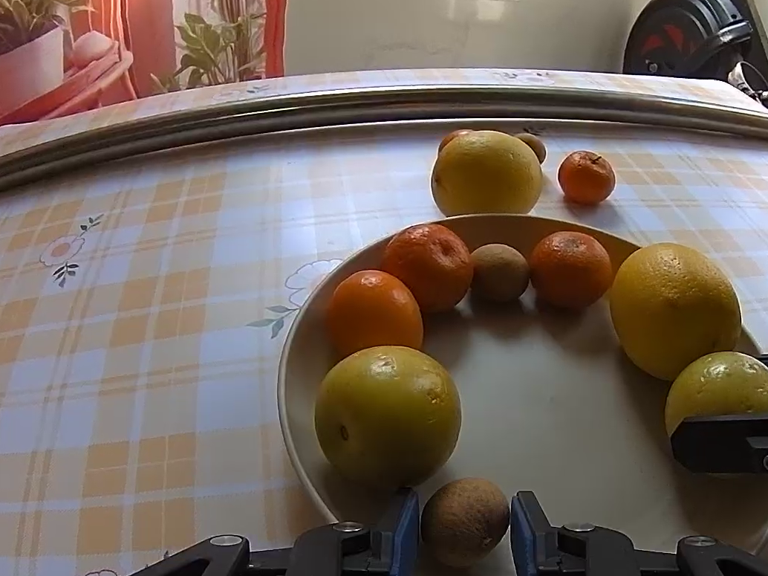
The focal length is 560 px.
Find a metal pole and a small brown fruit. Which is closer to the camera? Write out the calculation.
Metal pole: at (324, 118), depth ≈ 36.6 cm
Small brown fruit: at (465, 523), depth ≈ 14.0 cm
Comparison: 14.0 < 36.6
Closer to the camera: small brown fruit
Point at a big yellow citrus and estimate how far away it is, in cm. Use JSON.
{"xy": [487, 174], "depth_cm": 26.7}
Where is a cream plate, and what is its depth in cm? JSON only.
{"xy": [547, 404], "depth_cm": 22.0}
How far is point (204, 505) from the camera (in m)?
0.179
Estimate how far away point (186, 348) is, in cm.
22.6
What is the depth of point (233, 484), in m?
0.187
